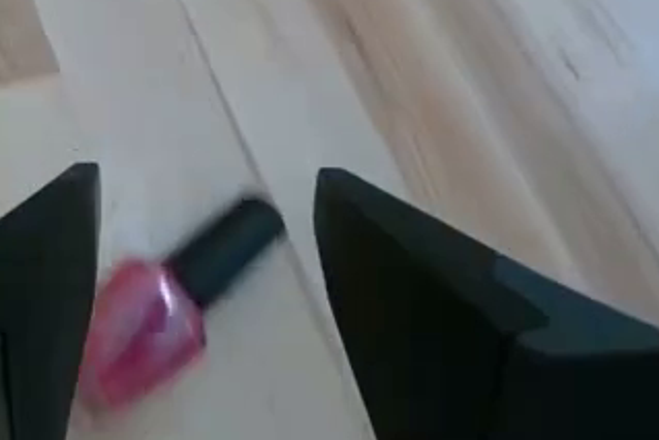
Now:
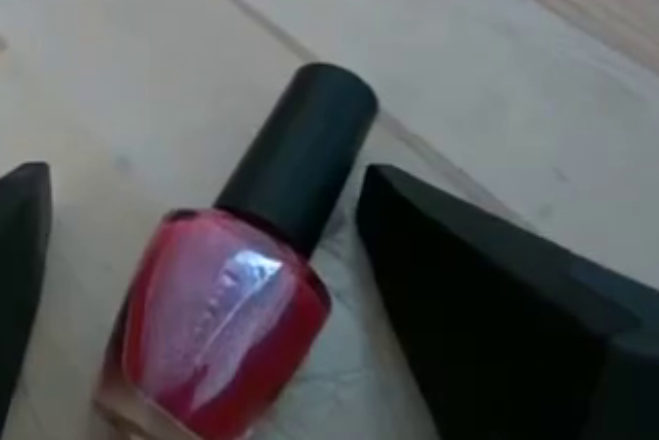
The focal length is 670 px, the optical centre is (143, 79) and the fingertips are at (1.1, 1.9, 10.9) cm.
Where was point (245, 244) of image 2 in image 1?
[170, 293]
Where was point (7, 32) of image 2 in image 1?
[61, 59]
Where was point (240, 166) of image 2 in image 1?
[185, 244]
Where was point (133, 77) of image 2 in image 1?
[138, 139]
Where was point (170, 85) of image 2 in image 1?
[161, 158]
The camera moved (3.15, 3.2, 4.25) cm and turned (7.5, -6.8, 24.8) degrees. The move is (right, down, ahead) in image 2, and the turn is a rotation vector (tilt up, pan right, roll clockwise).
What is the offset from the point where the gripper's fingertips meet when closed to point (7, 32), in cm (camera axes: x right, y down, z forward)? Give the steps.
In image 1: (61, 59)
Lens distortion: small
Corrected for the turn = (61, 59) rotated by (-7.5, 6.8, -24.8) degrees = (156, 164)
Parallax in x = 156 - 7 = 149 px
Pixels from centre = 156 - 143 = 13 px
Depth = (focal length × move right - pixels from centre × move ahead) / parallax = (670 × 3.15 - 13 × 4.25) / 149 = (2110.5 - 55.25) / 149 = 2055.25 / 149 = 13.8 cm
Right of the camera = (x - centre x) × depth / focal length = (7 - 143) × 13.8 / 670 = -2.8 cm
Down from the camera = (y - centre y) × depth / focal length = (32 - 79) × 13.8 / 670 = -1.0 cm
Offset = (right, down, depth) - fingertips = (-2.8, -1.0, 13.8) - (1.1, 1.9, 10.9) = (-3.9, -2.9, 2.9) cm
Would the fingertips close on that exact spot? no
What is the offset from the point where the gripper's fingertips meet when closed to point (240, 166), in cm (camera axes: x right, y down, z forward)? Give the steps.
In image 1: (185, 244)
Lens distortion: small
Corrected for the turn = (185, 244) rotated by (-7.5, 6.8, -24.8) degrees = (356, 289)
Parallax in y = 289 - 166 = 123 px
Pixels from centre = 289 - 79 = 210 px
Depth = (focal length × move down - pixels from centre × move ahead) / parallax = (670 × 3.2 - 210 × 4.25) / 123 = (2144 - 892.5) / 123 = 1251.5 / 123 = 10.2 cm
Right of the camera = (x - centre x) × depth / focal length = (240 - 143) × 10.2 / 670 = 1.5 cm
Down from the camera = (y - centre y) × depth / focal length = (166 - 79) × 10.2 / 670 = 1.3 cm
Offset = (right, down, depth) - fingertips = (1.5, 1.3, 10.2) - (1.1, 1.9, 10.9) = (0.4, -0.6, -0.7) cm
Would the fingertips close on that exact spot? yes
